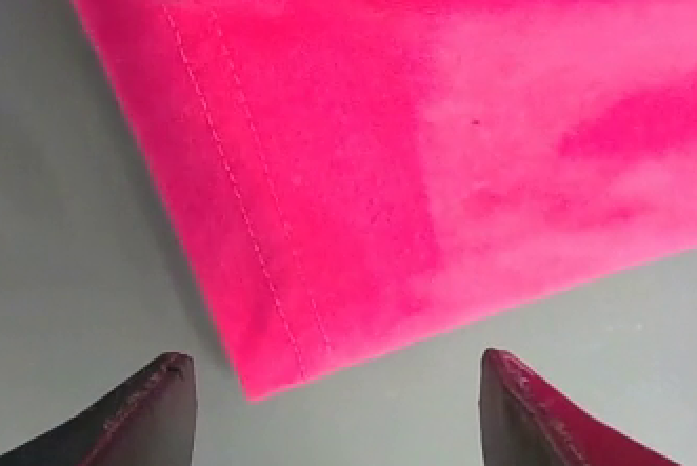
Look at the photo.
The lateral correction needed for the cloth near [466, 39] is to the right.
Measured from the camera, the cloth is 14.9 centimetres away.
